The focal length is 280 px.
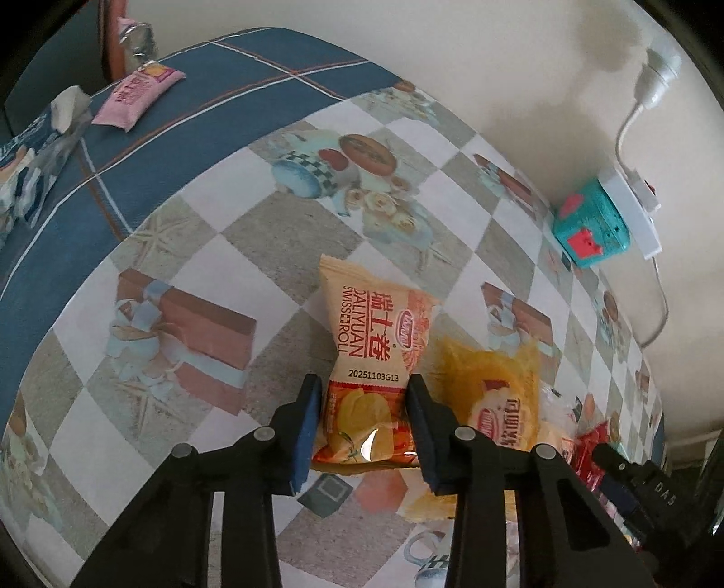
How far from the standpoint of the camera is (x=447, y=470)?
0.063 meters

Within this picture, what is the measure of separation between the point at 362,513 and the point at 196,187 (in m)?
0.223

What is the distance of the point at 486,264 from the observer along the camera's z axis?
207 millimetres

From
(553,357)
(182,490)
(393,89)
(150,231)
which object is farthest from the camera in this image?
(393,89)

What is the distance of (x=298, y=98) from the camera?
0.204 metres

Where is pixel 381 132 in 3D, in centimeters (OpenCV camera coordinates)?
(1.9, -16.5, 21.8)

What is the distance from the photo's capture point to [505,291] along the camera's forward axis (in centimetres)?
20.6

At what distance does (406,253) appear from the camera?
0.599 ft

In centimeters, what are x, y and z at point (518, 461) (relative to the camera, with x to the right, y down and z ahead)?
(4.5, 4.3, 6.2)

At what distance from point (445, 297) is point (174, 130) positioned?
0.835 feet

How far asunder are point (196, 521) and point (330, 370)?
4.15 inches

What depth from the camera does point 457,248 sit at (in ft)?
0.660

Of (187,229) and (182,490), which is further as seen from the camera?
(187,229)

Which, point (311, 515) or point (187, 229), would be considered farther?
point (187, 229)

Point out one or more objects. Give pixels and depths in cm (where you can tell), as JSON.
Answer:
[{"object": "pink pack", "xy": [135, 94]}, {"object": "orange Swiss roll pack", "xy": [375, 334], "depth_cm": 11.6}, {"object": "checked tablecloth", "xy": [190, 253], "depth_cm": 13.6}, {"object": "yellow pack", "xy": [502, 385], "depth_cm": 12.3}]

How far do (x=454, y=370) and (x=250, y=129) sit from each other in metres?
0.229

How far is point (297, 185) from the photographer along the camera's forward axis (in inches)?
6.76

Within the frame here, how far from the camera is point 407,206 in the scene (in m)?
0.197
